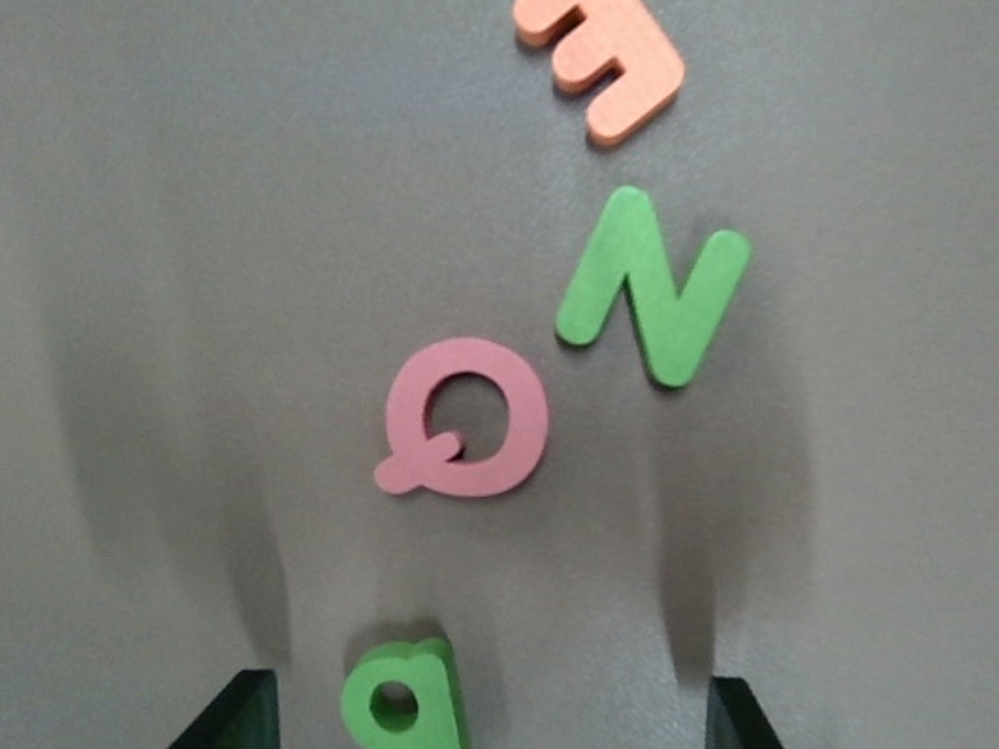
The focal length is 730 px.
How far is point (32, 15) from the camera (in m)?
0.144
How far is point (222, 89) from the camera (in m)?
0.145
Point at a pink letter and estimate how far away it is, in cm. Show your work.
Location: (424, 460)
Edge pixels: (386, 415), (548, 420)
Size in pixels = √((548 - 386)² + (420 - 415)²) = 162 px
Real size ≈ 3.2 cm
Depth = focal length × real size / size in pixels = 730 × 3.2 / 162 = 14.4 cm
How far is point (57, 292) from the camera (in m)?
0.152
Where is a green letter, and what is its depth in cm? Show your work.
Location: (623, 256)
Edge pixels: (584, 257), (721, 319)
Size in pixels = √((721 - 584)² + (319 - 257)²) = 150 px
Real size ≈ 2.9 cm
Depth = focal length × real size / size in pixels = 730 × 2.9 / 150 = 14.1 cm
